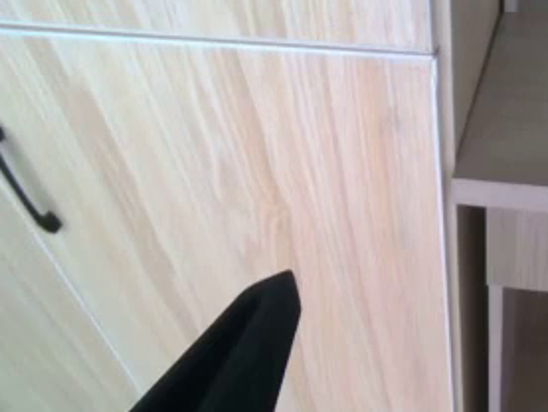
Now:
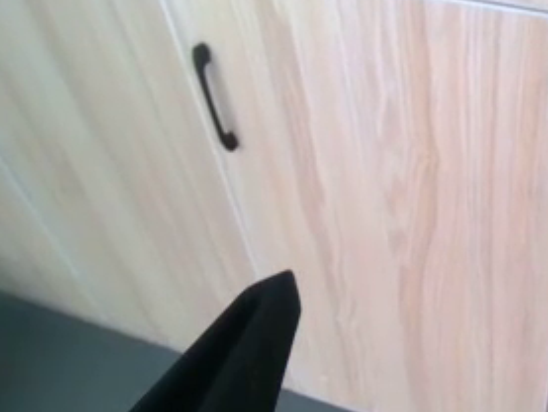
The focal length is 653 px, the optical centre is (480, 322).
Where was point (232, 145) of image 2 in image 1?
[53, 226]
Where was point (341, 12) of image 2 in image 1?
[145, 72]
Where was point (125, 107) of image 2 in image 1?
out of view
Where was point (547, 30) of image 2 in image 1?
[377, 70]
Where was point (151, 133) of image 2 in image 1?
out of view
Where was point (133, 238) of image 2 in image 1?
out of view
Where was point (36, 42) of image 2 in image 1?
out of view
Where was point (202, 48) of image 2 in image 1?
out of view
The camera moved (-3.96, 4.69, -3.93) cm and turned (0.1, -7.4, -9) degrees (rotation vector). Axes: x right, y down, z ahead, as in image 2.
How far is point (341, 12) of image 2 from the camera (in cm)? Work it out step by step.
In image 1: (145, 72)
Lens distortion: small
Without the rotation = (145, 72) rotated by (-0.1, 7.4, 9) degrees = (285, 46)
Parallax in x = 285 - 341 = -56 px
Pixels from centre = 285 - 480 = -195 px
Depth = (focal length * move right - pixels from centre * move ahead) / parallax = (653 * (-3.96) - (-195) * (-3.93)) / (-56) = (-2585.88 - 766.35) / (-56) = -3352.23 / (-56) = 59.9 cm
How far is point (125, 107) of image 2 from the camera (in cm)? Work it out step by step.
In image 1: out of view, so can't triangulate
Estimated depth ~ 77.3 cm
